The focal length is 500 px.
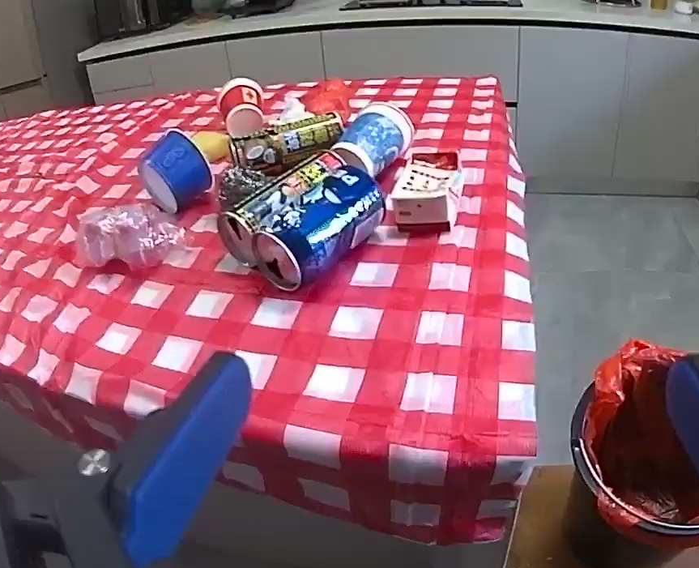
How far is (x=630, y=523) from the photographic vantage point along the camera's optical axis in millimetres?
374

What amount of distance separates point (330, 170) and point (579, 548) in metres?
0.568

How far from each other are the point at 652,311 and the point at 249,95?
1415mm

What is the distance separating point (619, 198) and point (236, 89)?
73.49 inches

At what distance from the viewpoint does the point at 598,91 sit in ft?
5.429

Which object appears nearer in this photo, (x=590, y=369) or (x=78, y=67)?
(x=590, y=369)

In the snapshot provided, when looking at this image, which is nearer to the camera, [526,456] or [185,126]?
[526,456]

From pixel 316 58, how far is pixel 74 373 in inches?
70.56

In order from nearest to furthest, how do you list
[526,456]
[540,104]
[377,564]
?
[526,456]
[377,564]
[540,104]

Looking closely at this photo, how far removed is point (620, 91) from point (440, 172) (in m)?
1.626

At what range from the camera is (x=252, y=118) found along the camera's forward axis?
2.096 feet

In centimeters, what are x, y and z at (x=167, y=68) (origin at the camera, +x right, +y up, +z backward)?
(-88.5, 94.2, -203.5)

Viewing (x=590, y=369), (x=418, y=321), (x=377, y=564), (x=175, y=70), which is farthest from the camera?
(x=175, y=70)

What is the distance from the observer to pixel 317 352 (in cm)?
34.4

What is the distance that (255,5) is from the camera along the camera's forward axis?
2.007 metres

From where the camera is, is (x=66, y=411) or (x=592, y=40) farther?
(x=592, y=40)

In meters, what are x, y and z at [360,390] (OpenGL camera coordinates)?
(0.005, -0.068, -0.311)

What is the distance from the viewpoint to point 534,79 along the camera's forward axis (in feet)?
5.567

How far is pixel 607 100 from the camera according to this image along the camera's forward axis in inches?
65.63

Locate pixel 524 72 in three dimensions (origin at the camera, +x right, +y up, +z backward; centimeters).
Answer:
(65.5, 80.9, -169.0)

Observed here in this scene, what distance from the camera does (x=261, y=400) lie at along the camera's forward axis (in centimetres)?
31.5

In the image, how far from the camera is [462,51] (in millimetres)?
1695

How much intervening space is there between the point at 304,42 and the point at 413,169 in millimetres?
1608
